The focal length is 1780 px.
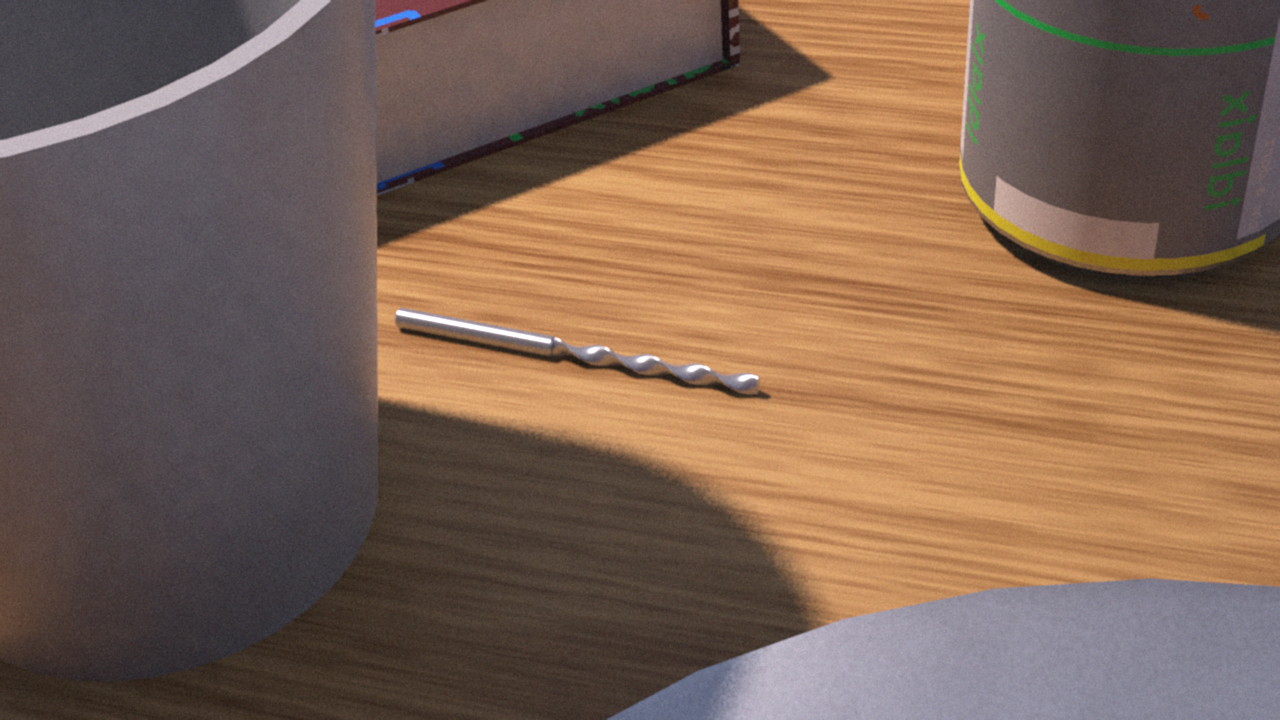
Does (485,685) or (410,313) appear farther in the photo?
(410,313)

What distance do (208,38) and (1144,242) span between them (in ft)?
0.444

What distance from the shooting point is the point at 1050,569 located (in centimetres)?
22.6

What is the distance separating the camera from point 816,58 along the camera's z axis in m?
0.324

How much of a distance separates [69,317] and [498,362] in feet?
0.315

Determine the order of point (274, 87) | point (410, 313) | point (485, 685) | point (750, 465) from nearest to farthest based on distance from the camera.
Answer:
point (274, 87), point (485, 685), point (750, 465), point (410, 313)

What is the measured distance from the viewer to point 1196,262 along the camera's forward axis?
0.262 m

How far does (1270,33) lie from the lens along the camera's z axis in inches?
9.42

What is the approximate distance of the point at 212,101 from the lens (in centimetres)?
16.7

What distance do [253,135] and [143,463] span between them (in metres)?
0.041

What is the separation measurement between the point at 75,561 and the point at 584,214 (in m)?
0.115

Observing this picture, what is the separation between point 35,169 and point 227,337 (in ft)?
0.107

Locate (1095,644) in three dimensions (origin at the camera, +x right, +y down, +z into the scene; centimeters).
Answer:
(5.1, 3.2, 19.8)

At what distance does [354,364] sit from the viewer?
0.702ft

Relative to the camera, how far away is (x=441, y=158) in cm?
30.4

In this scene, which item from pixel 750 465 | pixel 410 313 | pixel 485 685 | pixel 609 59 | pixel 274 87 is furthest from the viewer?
pixel 609 59

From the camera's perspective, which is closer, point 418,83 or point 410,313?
point 410,313

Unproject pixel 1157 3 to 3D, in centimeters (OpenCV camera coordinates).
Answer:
(6.8, -4.7, 23.5)

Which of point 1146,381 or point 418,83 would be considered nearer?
point 1146,381

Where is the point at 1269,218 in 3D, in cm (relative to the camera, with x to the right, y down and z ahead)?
(9.3, -2.1, 26.3)

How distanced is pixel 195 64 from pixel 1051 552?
0.129m

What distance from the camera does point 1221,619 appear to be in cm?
19.9

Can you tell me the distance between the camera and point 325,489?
0.715 feet
